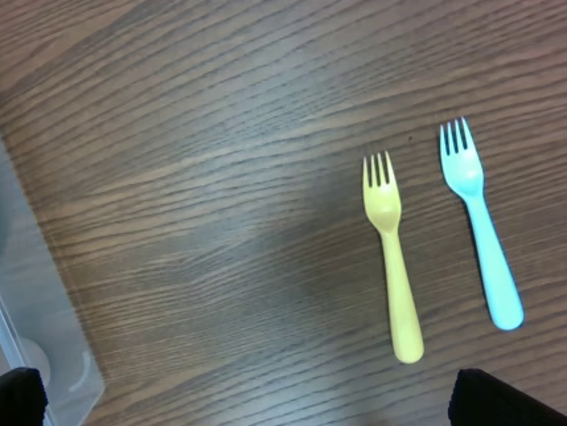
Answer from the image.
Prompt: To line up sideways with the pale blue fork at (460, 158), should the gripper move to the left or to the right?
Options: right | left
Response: right

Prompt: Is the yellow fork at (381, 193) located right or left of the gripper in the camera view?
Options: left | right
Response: right

